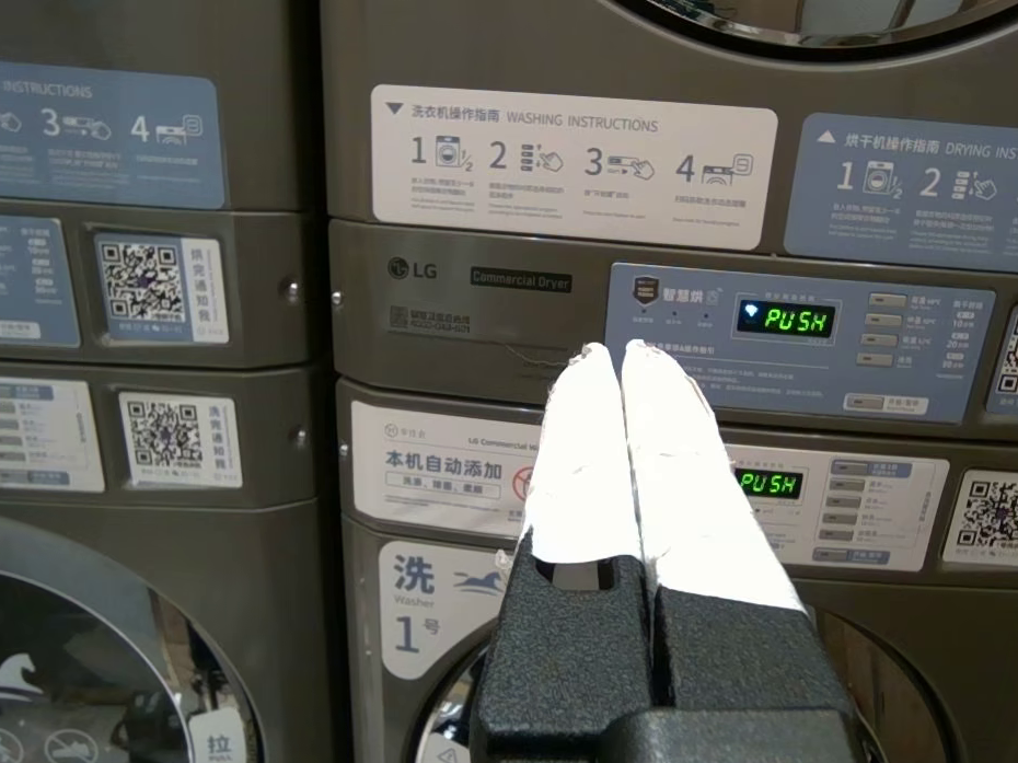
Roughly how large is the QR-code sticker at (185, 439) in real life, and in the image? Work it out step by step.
Actual size ~ 9.7 cm
Edge pixels: (125, 437), (238, 442)
Size in the image = sqrt((238 - 125)**2 + (442 - 437)**2) = 113 px
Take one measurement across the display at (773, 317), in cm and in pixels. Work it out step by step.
Actual size ~ 7.1 cm
Edge pixels: (737, 315), (833, 322)
Size in the image = sqrt((833 - 737)**2 + (322 - 315)**2) = 96 px
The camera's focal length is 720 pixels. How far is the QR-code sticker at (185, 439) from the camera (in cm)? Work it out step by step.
Depth = focal length * actual size / size in the image = 720 * 9.7 / 113 = 61.8 cm
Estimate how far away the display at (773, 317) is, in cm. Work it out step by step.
Depth = focal length * actual size / size in the image = 720 * 7.1 / 96 = 53.2 cm
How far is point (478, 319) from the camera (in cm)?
55.1
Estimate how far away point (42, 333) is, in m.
0.58
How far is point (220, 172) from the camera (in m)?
0.55
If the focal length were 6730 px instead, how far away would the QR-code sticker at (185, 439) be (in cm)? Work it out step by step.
Depth = focal length * actual size / size in the image = 6730 * 9.7 / 113 = 577.7 cm
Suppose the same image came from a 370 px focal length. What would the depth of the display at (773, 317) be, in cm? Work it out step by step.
Depth = focal length * actual size / size in the image = 370 * 7.1 / 96 = 27.4 cm
